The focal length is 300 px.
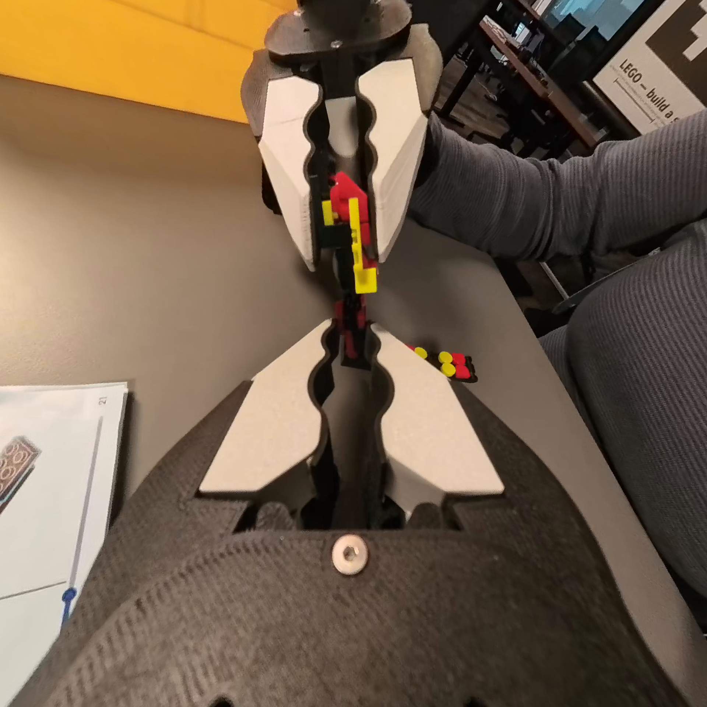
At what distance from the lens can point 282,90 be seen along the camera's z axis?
0.449 ft

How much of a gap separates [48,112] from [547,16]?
6.760 m

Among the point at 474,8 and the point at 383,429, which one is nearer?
the point at 383,429

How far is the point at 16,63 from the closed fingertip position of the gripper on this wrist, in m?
0.234

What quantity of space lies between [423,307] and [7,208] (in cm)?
24.4

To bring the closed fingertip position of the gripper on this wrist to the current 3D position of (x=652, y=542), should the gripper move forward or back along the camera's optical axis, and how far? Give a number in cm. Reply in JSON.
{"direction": "forward", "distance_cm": 8.7}

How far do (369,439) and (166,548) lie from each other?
0.121 metres

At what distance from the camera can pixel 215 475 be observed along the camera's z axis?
67 mm

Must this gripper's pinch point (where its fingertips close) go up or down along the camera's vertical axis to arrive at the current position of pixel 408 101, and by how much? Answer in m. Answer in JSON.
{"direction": "up", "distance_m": 0.090}

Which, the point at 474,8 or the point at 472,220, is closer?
the point at 472,220

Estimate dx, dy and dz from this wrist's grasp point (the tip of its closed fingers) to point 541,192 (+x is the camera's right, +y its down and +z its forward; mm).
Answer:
(187, -145, 143)

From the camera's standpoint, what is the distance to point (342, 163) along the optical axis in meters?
0.171

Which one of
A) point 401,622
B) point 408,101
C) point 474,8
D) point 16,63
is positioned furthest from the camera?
point 474,8

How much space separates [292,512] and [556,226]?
36.6 cm

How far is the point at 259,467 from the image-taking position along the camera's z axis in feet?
0.225

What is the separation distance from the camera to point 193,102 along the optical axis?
0.215m

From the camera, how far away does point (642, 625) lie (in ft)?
0.638

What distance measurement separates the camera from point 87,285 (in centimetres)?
13.7

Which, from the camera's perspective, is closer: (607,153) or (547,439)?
(547,439)

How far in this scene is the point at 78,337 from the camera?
0.413 feet

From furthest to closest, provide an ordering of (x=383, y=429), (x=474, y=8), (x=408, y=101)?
1. (x=474, y=8)
2. (x=408, y=101)
3. (x=383, y=429)

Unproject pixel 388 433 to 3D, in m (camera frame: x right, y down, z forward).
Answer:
(0.009, 0.021, 0.077)

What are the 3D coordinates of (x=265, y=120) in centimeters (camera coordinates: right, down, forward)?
(-3.9, -10.2, 13.0)

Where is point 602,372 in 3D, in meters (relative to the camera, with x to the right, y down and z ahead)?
(0.227, 0.017, 0.270)

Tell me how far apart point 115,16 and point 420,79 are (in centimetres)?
17.4

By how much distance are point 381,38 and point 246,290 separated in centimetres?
13.8

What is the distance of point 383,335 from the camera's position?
11.9 cm
